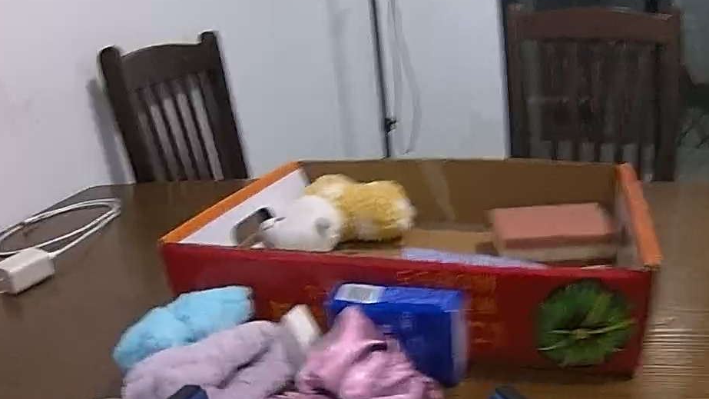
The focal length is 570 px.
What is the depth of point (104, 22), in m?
0.93
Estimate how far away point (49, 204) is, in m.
0.85
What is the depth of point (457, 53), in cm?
187.3
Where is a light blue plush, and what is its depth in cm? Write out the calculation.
Location: (196, 315)
Opposite edges: (113, 349), (250, 293)
Size in the image = sqrt((250 - 113)**2 + (349 - 293)**2) = 148 px
Real size ~ 9.6 cm
Depth = focal length * real size / size in the image = 570 * 9.6 / 148 = 37.0 cm
